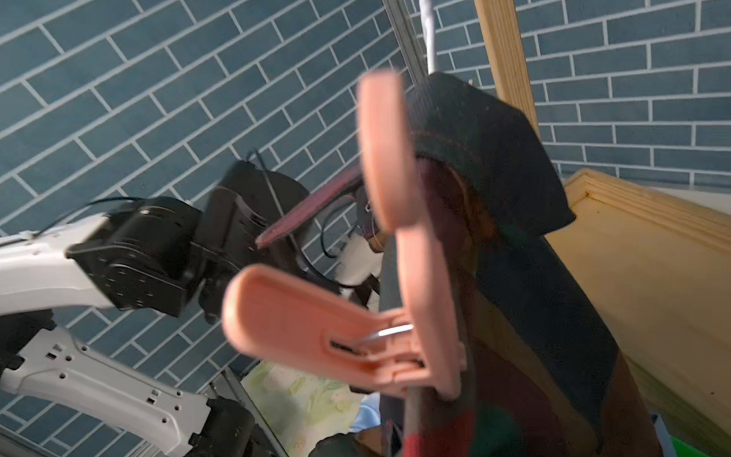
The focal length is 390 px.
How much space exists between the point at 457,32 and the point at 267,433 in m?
0.796

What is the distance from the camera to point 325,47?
2.738ft

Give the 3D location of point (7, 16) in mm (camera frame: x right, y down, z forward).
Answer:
(-460, -251, 590)

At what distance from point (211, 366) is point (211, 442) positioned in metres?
0.359

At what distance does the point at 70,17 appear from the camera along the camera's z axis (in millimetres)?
624

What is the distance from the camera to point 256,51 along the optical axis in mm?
765

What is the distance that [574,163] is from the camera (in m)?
0.788

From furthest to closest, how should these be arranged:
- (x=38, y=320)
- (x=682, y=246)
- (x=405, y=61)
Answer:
(x=405, y=61)
(x=682, y=246)
(x=38, y=320)

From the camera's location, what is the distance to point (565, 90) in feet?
2.354

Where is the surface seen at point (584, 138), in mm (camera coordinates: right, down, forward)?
(425, -160, 739)

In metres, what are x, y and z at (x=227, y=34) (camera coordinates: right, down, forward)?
(-0.231, -0.303, 0.737)

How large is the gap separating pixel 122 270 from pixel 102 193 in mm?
445

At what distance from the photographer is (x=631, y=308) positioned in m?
0.486

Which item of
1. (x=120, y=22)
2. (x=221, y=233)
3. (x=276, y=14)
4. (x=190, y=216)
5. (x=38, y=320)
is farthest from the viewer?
(x=276, y=14)

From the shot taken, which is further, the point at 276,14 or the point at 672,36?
the point at 276,14

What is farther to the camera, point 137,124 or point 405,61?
point 405,61

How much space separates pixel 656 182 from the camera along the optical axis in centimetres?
67.2

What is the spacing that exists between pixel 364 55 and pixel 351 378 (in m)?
0.885

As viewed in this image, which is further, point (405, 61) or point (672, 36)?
point (405, 61)

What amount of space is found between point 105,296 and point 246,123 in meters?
0.506

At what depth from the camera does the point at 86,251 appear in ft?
1.002

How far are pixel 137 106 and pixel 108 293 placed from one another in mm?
456

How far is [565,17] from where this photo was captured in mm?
651
